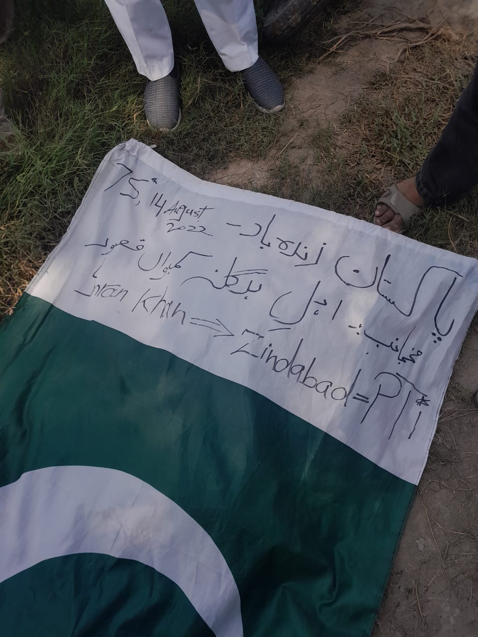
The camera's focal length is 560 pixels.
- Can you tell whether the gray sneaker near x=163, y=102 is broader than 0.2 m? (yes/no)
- No
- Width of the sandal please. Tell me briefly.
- 0.10 m
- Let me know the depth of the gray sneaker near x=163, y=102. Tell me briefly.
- Close to 1.55 m.
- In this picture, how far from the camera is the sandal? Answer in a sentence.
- I'd estimate 1.37 m.
